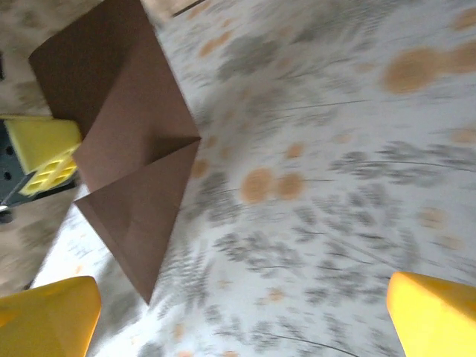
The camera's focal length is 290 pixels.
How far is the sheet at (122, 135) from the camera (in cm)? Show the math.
Actual size ~ 14.8 cm
Opposite edges: (73, 22), (168, 239)
Apparent size = sqrt((168 - 73)**2 + (239 - 22)**2) = 237 px
Depth = focal length * actual size / apparent size = 290 * 14.8 / 237 = 18.1 cm
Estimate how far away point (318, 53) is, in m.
0.33
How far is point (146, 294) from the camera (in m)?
0.21
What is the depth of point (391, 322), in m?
0.18
